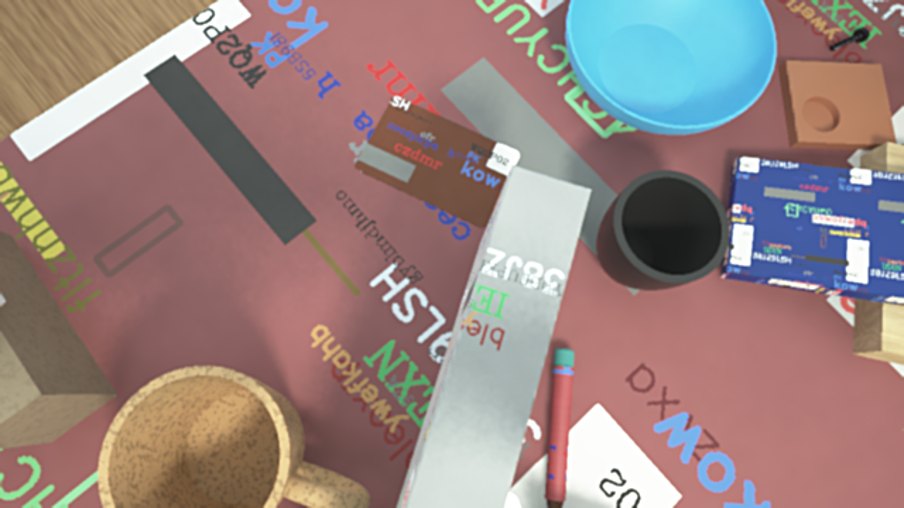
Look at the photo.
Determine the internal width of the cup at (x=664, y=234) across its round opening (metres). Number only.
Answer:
0.050
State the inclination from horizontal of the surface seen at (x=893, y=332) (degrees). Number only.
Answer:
0
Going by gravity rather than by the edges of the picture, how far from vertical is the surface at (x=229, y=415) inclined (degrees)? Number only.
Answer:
90
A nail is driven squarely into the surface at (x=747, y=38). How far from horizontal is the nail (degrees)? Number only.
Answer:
29
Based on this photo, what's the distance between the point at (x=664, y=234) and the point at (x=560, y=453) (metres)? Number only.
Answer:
0.134
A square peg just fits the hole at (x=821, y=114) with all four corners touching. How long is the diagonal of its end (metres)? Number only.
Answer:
0.024
